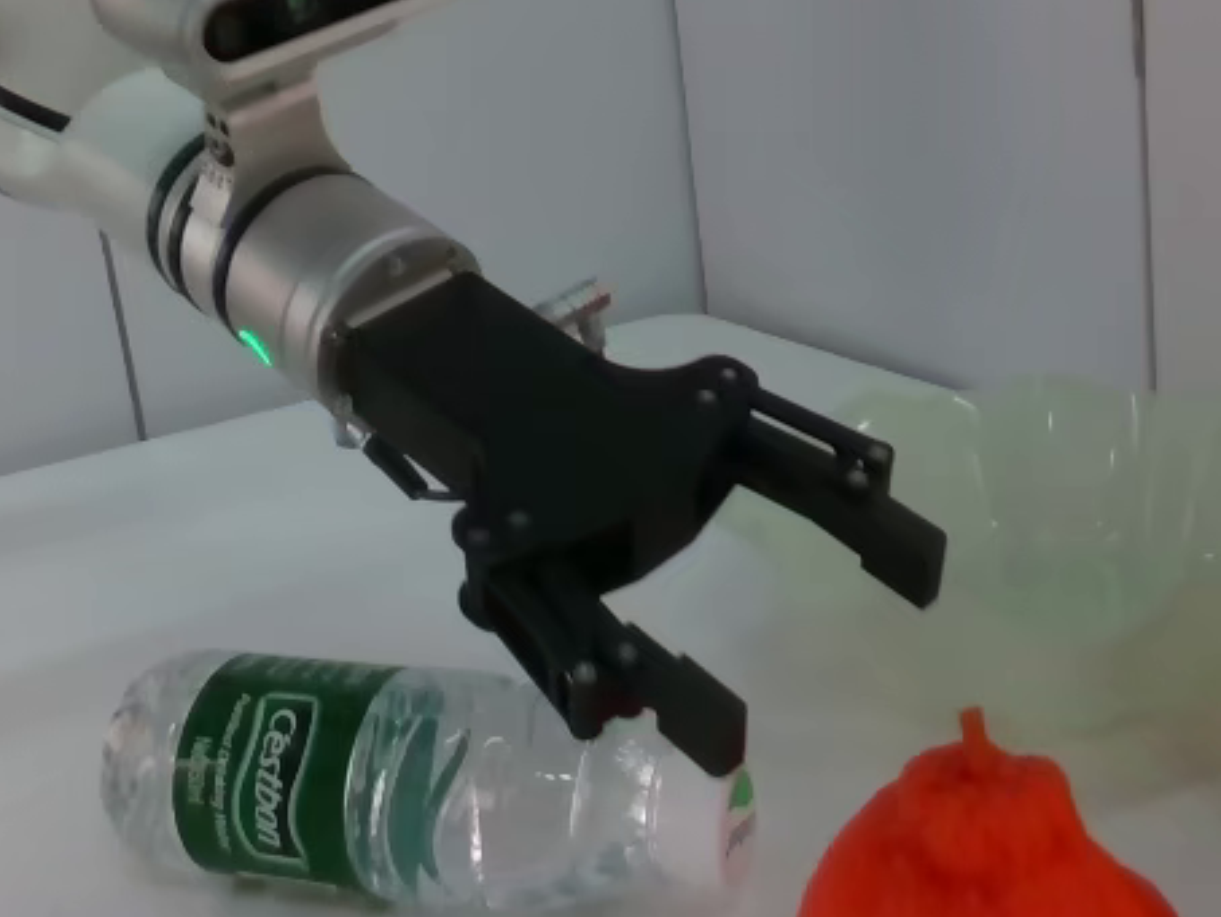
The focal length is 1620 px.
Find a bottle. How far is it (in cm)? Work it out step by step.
Pixel: (404, 786)
Edges: (102, 760), (751, 817)
Span in the image = sqrt((751 - 102)^2 + (817 - 760)^2) = 651 px
Physical span ≈ 18.1 cm
Depth = focal length * physical span / span in the image = 1620 * 18.1 / 651 = 45.0 cm
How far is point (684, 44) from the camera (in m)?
1.008
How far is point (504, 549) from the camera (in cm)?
33.8
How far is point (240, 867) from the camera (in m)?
0.436
